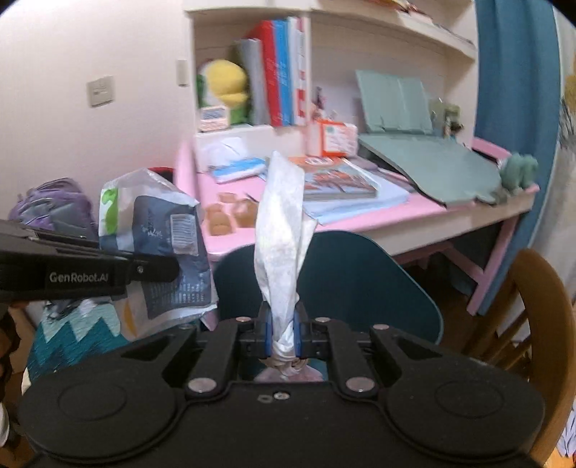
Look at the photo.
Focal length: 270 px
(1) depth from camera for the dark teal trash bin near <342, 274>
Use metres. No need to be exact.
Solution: 0.39 m.
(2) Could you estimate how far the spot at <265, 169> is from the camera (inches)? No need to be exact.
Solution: 23 in.
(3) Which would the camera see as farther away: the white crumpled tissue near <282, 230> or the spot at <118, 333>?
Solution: The spot at <118, 333>.
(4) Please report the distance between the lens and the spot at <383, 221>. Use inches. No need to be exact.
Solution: 16 in.
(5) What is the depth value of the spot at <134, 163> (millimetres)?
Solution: 733 mm.
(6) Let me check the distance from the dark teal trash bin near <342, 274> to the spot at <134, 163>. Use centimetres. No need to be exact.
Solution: 73 cm.
